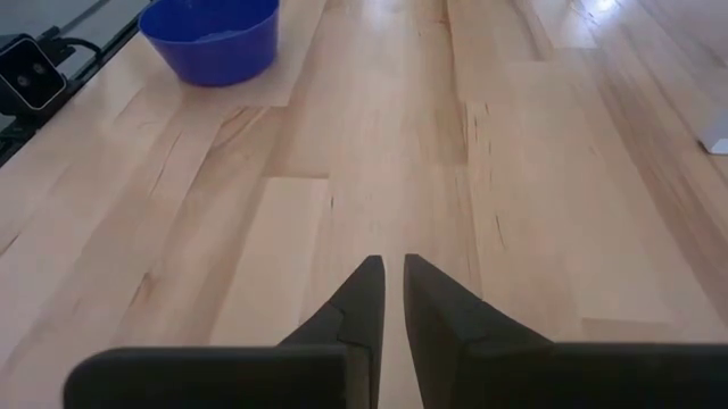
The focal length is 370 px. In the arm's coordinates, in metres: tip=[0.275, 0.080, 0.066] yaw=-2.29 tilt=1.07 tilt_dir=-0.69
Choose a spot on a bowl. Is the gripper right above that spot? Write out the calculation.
Bowl: at (236, 47)
Where the gripper would land: (393, 364)
Offset right in the picture ≈ -0.114 m
Offset up in the picture ≈ 0.229 m
Picture right, in the arm's axes = (cos(yaw), sin(yaw)) = (cos(-2.29), sin(-2.29)) = (-0.659, -0.752)
Picture up, in the arm's axes = (-sin(yaw), cos(yaw)) = (0.752, -0.659)
Move = offset right × picture right + offset up × picture up = -0.114 × (-0.659, -0.752) + 0.229 × (0.752, -0.659) = (0.247, -0.065) m
Target = tip + move = (0.275, 0.080) + (0.247, -0.065) = (0.522, 0.015) m
Length of the move = √(0.247² + (-0.065)²) = 0.255 m
Lined up (within 0.02 m)? 0.255 ≥ 0.02, so no
